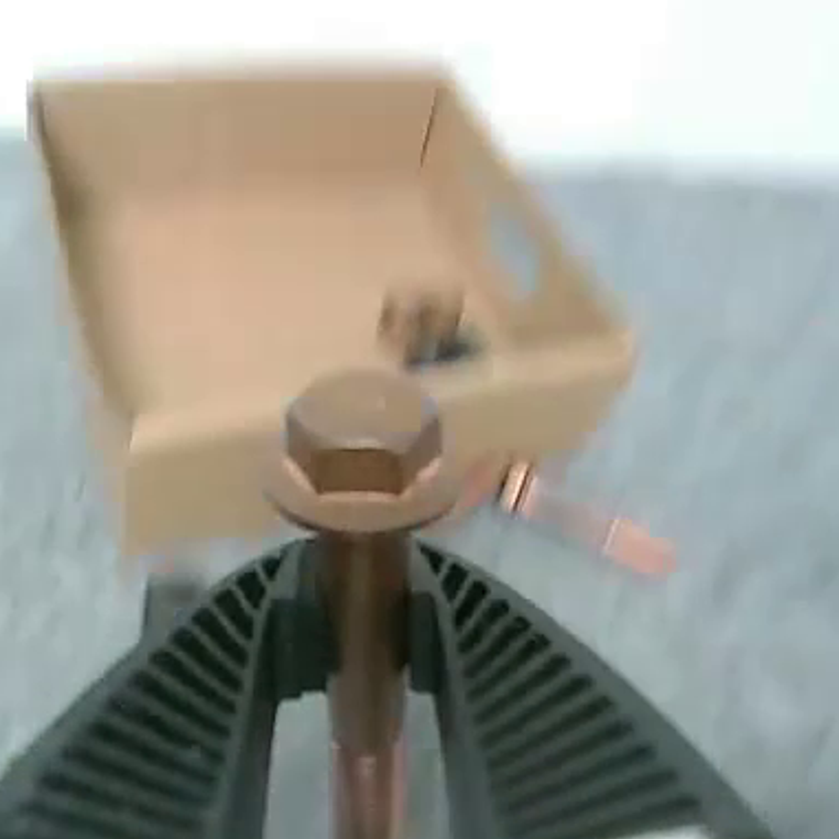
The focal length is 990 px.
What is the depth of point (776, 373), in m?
0.49
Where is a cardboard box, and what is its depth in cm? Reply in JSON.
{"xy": [241, 214], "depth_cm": 46.9}
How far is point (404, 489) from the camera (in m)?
0.10
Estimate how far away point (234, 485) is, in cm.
33.3
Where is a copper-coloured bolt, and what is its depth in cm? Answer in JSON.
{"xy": [360, 478], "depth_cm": 10.3}
